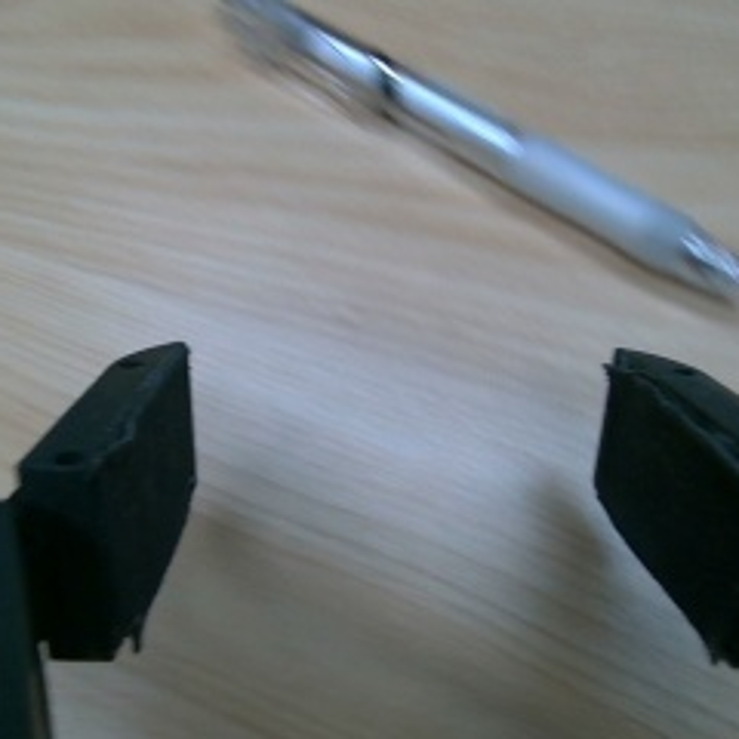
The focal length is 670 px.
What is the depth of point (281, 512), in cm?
11.2
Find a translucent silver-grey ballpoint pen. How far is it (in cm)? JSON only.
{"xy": [290, 38], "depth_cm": 16.7}
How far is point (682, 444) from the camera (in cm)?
7.5
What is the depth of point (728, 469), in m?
0.068
